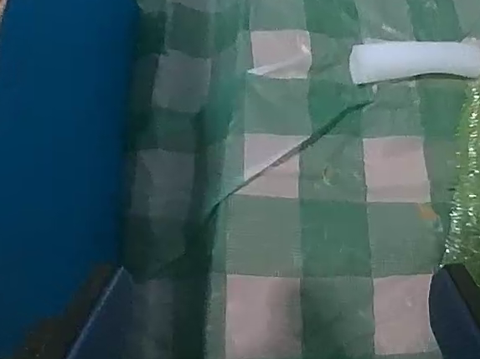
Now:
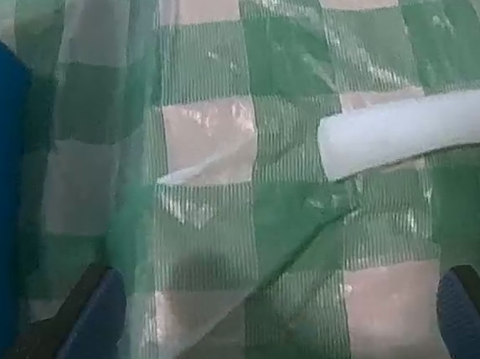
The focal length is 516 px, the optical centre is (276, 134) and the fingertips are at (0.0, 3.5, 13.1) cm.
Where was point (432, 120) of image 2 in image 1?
[421, 54]
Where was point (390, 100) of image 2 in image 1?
[395, 45]
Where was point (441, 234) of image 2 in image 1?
[425, 126]
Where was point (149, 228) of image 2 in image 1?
[240, 97]
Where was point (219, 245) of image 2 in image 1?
[285, 112]
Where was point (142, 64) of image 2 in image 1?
[232, 9]
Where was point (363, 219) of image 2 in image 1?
[376, 110]
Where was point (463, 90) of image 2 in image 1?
[442, 42]
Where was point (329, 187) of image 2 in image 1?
[355, 88]
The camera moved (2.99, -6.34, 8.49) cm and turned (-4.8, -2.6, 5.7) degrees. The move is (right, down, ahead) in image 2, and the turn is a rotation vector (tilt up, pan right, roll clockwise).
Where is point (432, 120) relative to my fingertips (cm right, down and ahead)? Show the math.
Match in image 1: (421, 54)
Lens distortion: small
Corrected for the turn = (421, 54) rotated by (4.8, 2.6, -5.7) degrees = (438, -8)
Parallax in y = -8 - 120 = -128 px
Pixels from centre = -8 - 134 = -142 px
Depth = (focal length * move down - pixels from centre * move ahead) / parallax = (516 * (-6.34) - (-142) * 8.49) / (-128) = (-3271.44 - (-1205.58)) / (-128) = -2065.86 / (-128) = 16.1 cm
Right of the camera = (x - centre x) * depth / focal length = (432 - 276) * 16.1 / 516 = 4.9 cm
Down from the camera = (y - centre y) * depth / focal length = (120 - 134) * 16.1 / 516 = -0.4 cm
Offset = (right, down, depth) - fingertips = (4.9, -0.4, 16.1) - (0.0, 3.5, 13.1) = (4.9, -3.9, 3.0) cm
Is that point where the fingertips would close? no
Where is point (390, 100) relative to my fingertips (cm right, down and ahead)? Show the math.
Match in image 1: (395, 45)
Lens distortion: small
Corrected for the turn = (395, 45) rotated by (4.8, 2.6, -5.7) degrees = (411, -15)
Parallax in y = -15 - 100 = -115 px
Pixels from centre = -15 - 134 = -149 px
Depth = (focal length * move down - pixels from centre * move ahead) / parallax = (516 * (-6.34) - (-149) * 8.49) / (-115) = (-3271.44 - (-1265.01)) / (-115) = -2006.43 / (-115) = 17.4 cm
Right of the camera = (x - centre x) * depth / focal length = (390 - 276) * 17.4 / 516 = 3.8 cm
Down from the camera = (y - centre y) * depth / focal length = (100 - 134) * 17.4 / 516 = -1.1 cm
Offset = (right, down, depth) - fingertips = (3.8, -1.1, 17.4) - (0.0, 3.5, 13.1) = (3.8, -4.6, 4.3) cm
Is that point where the fingertips would close? no
